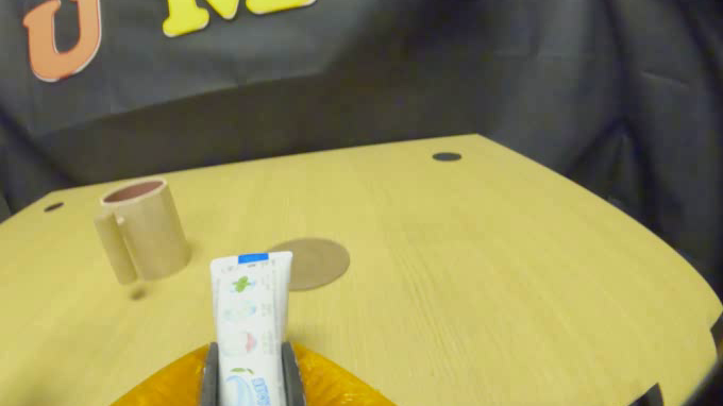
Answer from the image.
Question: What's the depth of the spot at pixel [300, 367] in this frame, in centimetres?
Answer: 11.2 cm

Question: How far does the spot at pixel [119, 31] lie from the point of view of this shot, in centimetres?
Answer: 58.3 cm

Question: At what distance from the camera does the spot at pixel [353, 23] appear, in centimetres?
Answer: 60.4 cm

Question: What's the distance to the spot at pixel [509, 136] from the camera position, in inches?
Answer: 27.8 in

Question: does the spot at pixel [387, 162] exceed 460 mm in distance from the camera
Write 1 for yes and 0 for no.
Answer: 1

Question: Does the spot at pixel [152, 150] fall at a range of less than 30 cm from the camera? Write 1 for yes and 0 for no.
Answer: 0

